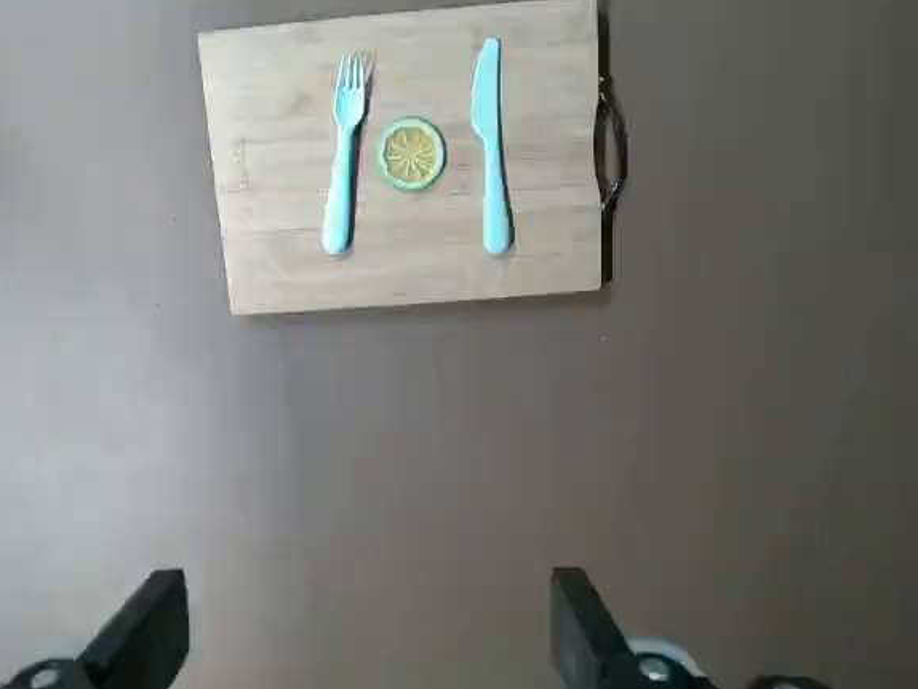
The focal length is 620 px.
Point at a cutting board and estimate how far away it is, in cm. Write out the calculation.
Location: (408, 267)
Edge pixels: (214, 177), (625, 140)
Span in the image = sqrt((625 - 214)^2 + (177 - 140)^2) = 413 px
True span: about 36.1 cm
Distance = focal length * true span / span in the image = 620 * 36.1 / 413 = 54.2 cm
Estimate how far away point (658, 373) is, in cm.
57.0
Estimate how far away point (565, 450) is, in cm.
58.9
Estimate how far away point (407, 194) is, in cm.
54.0
